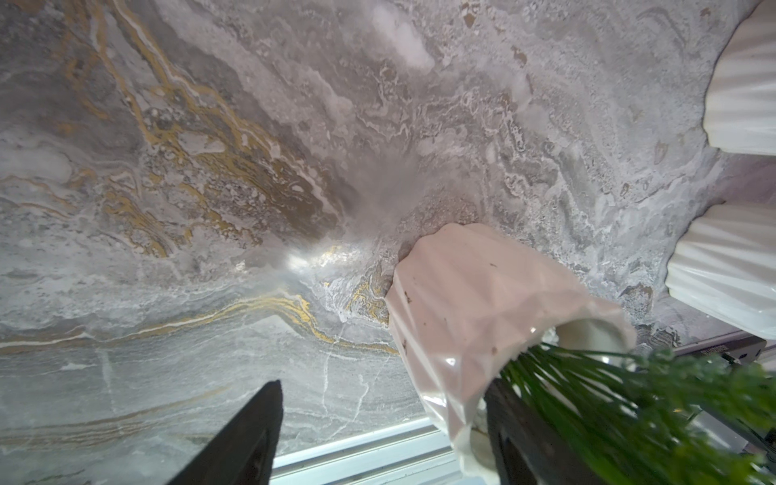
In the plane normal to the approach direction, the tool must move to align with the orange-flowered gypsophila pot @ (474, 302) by 0.034 m right and 0.020 m up.
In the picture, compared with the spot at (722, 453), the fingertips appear higher.
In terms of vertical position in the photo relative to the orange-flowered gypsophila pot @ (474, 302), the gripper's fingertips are further down.
